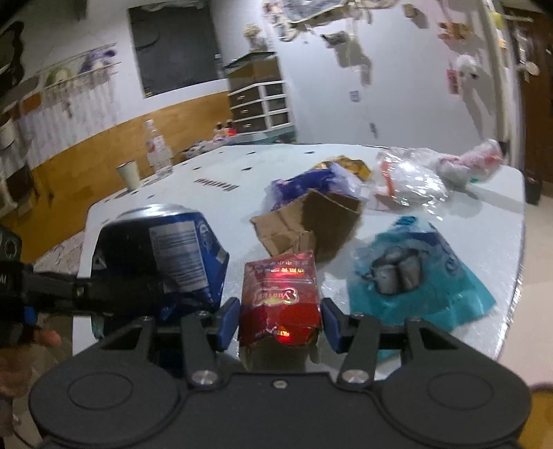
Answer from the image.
[request] Tell me which of the spot at pixel (136,73) and the spot at pixel (394,35) sits nearer to the lens.
A) the spot at pixel (136,73)
B) the spot at pixel (394,35)
[reply] B
[request] what is distance of the spot at pixel (345,147) to the camera
A) 31.8 cm
B) 8.0 cm
C) 63.6 cm
D) 15.9 cm
[reply] C
[request] Tell me the distance between the camera and the spot at pixel (73,138).
A) 31.8 cm
B) 48.0 cm
C) 109.3 cm
D) 72.4 cm
[reply] C
[request] From the spot at pixel (394,35), how far is the spot at pixel (361,309)?
A) 38.4 cm
B) 22.3 cm
C) 66.3 cm
D) 114.3 cm
[reply] D
